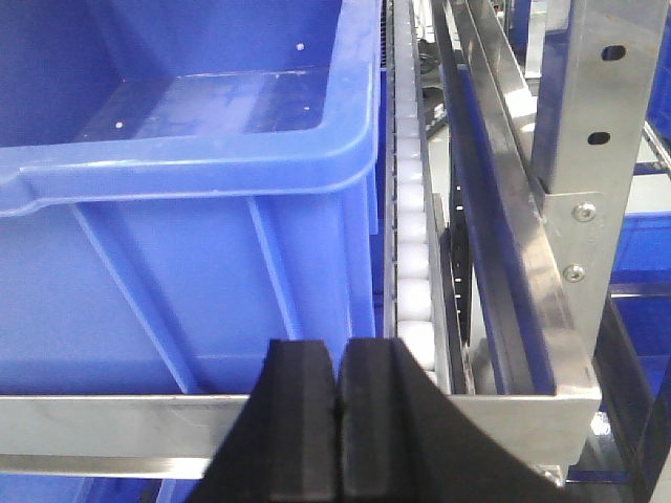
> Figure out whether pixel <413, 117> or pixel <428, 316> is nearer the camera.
pixel <428, 316>
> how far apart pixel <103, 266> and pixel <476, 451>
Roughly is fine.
0.19 meters
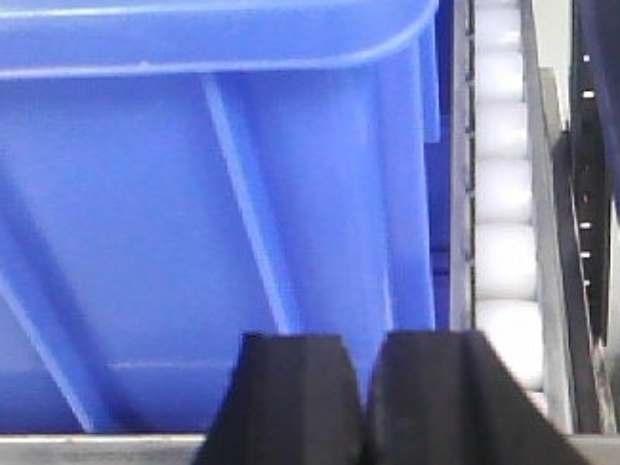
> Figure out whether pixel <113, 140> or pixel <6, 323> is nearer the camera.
pixel <113, 140>
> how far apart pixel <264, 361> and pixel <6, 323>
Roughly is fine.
0.18 meters
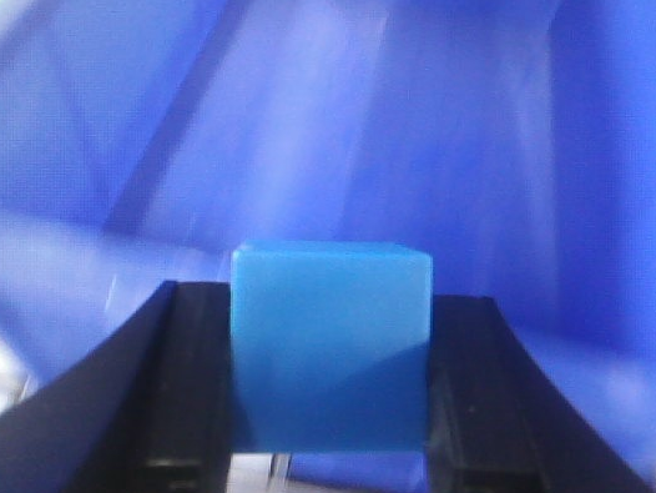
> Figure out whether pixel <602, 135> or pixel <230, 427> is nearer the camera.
pixel <230, 427>
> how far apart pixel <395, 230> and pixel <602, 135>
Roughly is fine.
0.15 meters
